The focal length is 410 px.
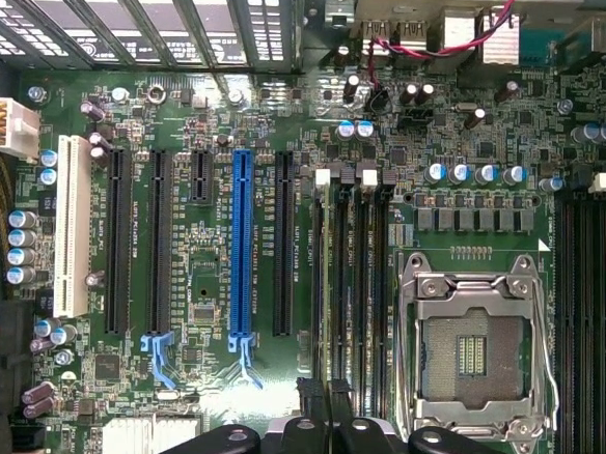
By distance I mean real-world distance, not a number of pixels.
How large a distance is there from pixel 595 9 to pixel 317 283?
0.585 ft

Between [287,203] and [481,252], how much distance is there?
10.2cm

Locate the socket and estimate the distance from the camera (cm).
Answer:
[471, 344], 20.1 cm

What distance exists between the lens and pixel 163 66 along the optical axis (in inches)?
8.10

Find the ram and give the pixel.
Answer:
[326,289]

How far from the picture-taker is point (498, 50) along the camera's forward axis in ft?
0.60

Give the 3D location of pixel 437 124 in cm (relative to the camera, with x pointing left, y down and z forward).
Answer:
(-6.9, -5.2, 21.0)

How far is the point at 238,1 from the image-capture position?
0.497 ft

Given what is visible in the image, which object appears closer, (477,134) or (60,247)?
(60,247)

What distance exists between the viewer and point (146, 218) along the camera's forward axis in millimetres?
204

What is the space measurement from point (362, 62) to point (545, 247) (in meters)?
0.13

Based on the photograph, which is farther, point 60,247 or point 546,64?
point 546,64

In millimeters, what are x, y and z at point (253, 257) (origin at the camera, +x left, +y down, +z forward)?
(25, 15, 205)

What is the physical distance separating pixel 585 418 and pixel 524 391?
35 mm

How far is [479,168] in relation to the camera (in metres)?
0.21

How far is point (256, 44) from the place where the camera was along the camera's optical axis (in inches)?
7.19

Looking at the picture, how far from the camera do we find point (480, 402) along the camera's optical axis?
19.9cm

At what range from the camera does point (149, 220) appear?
204 millimetres
